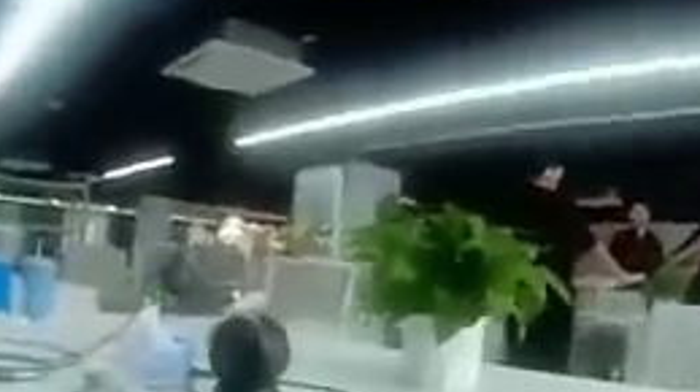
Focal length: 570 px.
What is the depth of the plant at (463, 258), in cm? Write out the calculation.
Actual size ~ 20.2 cm
Opposite edges: (438, 334), (478, 216)
Size in pixels = sqrt((478 - 438)**2 + (334 - 216)**2) = 125 px
Distance = focal length * actual size / size in pixels = 570 * 20.2 / 125 = 92.1 cm
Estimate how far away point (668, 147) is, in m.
4.255
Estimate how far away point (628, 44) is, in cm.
320.7
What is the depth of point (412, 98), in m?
4.411
